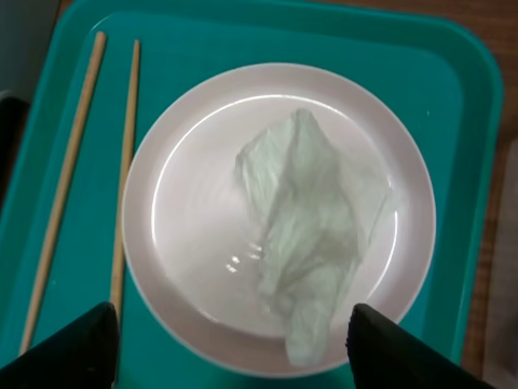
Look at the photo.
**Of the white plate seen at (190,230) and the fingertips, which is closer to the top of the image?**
the white plate seen at (190,230)

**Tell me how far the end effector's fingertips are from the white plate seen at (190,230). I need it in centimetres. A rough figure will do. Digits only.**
13

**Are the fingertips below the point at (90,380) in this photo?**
nope

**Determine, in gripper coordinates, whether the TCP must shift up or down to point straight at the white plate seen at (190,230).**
down

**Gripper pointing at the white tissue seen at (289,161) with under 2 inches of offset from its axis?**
yep

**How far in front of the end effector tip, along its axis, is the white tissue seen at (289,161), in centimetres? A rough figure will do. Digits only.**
14

